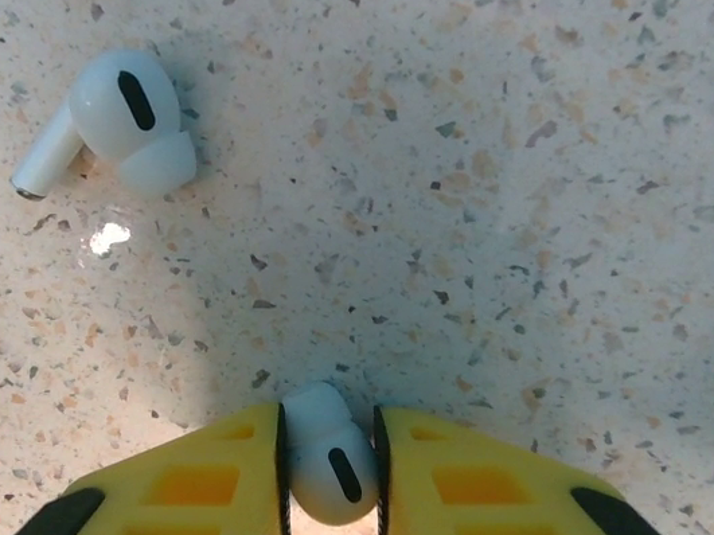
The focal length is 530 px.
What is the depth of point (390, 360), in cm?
9.0
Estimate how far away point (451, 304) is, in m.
0.086
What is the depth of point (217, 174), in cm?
8.7
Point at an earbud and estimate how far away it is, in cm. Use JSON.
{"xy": [331, 457], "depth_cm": 8.4}
